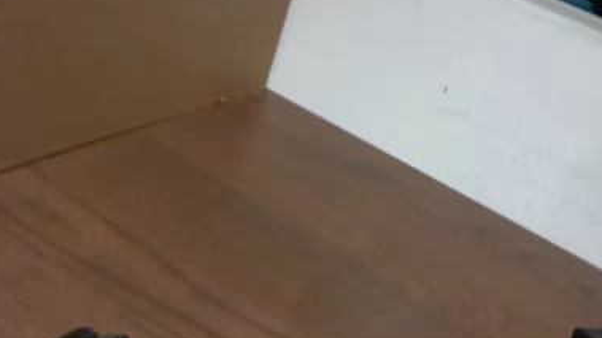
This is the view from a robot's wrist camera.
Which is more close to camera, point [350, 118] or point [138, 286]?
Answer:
Point [138, 286].
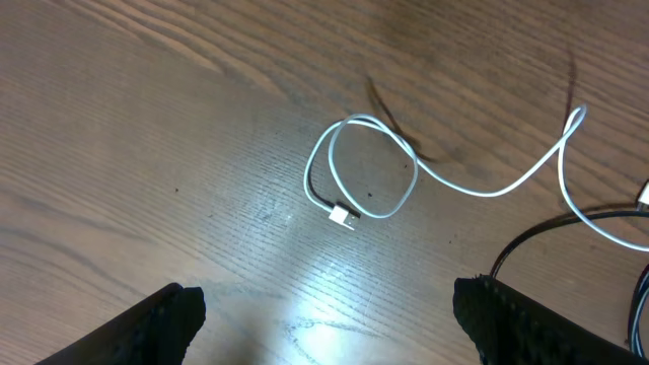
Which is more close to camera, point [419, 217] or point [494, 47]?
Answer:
Point [494, 47].
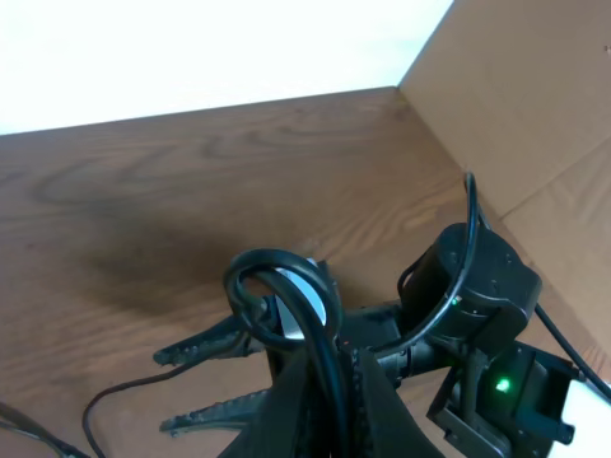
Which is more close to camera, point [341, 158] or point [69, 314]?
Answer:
Point [69, 314].
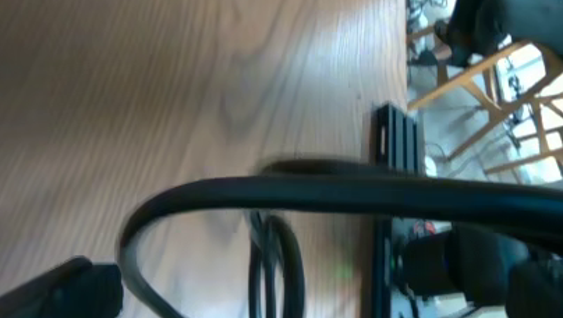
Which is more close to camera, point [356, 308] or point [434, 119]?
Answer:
Point [356, 308].
